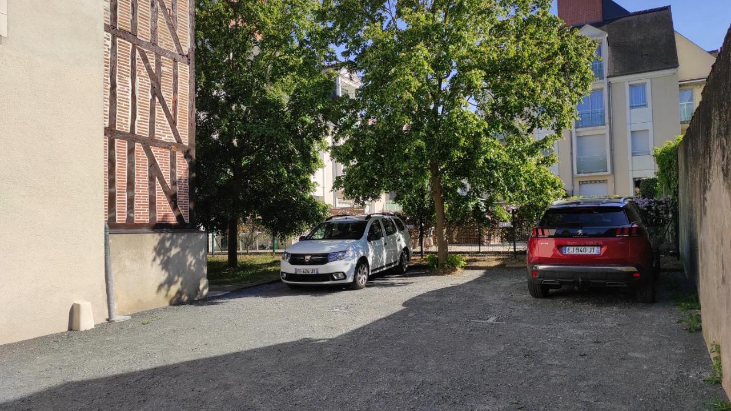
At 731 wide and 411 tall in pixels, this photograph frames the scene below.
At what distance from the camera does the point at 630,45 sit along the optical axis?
94.7 ft

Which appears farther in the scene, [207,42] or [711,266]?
[207,42]

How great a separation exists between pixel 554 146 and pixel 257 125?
71.1ft

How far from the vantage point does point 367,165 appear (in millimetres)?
13180

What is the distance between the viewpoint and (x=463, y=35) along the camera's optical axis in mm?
11938

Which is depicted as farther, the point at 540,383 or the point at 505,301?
the point at 505,301

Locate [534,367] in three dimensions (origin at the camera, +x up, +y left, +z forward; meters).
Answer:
(-1.69, -1.76, 5.18)

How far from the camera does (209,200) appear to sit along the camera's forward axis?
1477cm

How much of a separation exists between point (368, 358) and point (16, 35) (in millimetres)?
6864

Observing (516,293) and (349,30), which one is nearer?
(516,293)

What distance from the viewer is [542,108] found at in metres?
13.2

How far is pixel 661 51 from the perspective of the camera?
91.1ft

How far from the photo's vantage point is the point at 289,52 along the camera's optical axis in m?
15.2

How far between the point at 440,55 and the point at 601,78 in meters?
20.5

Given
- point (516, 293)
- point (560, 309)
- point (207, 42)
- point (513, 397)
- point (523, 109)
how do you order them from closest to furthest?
1. point (513, 397)
2. point (560, 309)
3. point (516, 293)
4. point (523, 109)
5. point (207, 42)

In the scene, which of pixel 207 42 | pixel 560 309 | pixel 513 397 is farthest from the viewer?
pixel 207 42

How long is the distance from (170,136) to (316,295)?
4587mm

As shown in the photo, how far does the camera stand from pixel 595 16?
3098cm

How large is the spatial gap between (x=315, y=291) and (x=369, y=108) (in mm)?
4721

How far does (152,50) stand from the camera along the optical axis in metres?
10.2

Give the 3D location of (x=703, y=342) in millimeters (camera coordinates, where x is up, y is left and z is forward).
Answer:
(-1579, -3884, 5719)

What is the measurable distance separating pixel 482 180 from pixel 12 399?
10.6 m

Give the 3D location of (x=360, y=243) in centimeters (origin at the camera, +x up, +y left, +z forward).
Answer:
(-88, 13, 1152)
